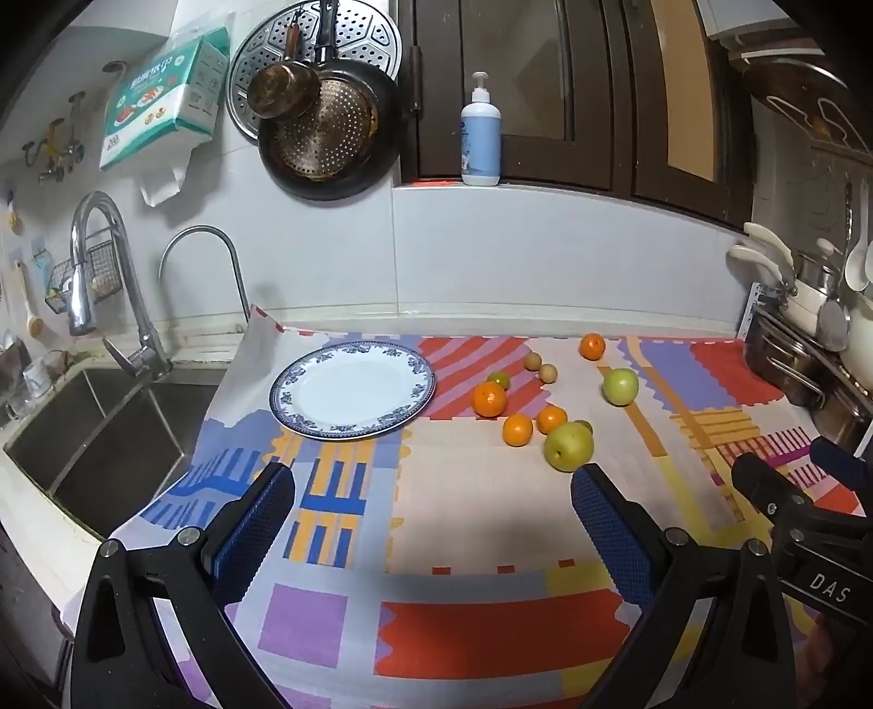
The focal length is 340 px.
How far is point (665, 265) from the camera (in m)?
0.47
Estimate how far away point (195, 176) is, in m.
0.41
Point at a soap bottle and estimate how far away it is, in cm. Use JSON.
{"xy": [480, 137], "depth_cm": 39.3}
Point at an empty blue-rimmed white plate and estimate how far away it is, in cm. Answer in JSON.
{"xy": [352, 390], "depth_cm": 43.1}
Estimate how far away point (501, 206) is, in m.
0.45
